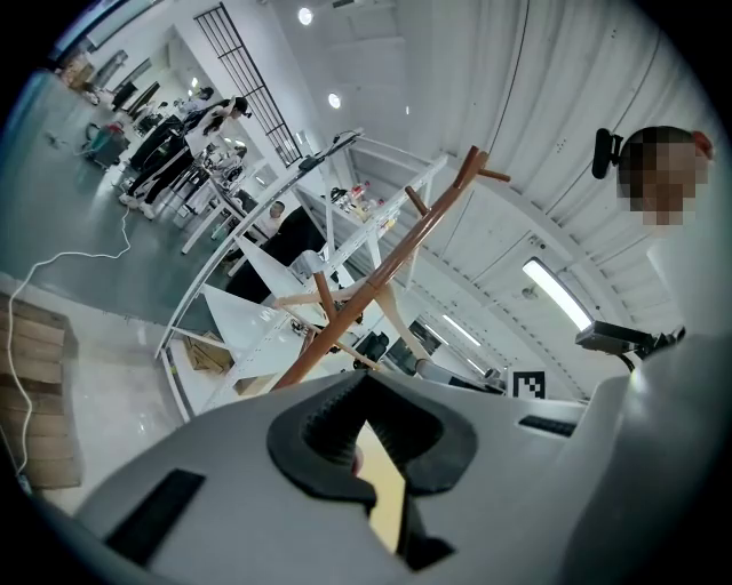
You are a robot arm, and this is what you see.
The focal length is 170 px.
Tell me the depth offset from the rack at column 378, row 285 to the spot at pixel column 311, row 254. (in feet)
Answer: It's 3.3 feet farther away.
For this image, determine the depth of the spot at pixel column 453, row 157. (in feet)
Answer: 4.5 feet or so.
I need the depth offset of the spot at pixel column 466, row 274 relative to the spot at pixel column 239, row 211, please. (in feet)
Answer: 4.5 feet, approximately.
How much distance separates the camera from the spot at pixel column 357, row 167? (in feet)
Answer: About 3.3 feet from the camera.
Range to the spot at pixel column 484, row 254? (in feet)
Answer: Roughly 7.1 feet.
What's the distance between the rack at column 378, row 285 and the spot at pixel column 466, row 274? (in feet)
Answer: About 10.3 feet.
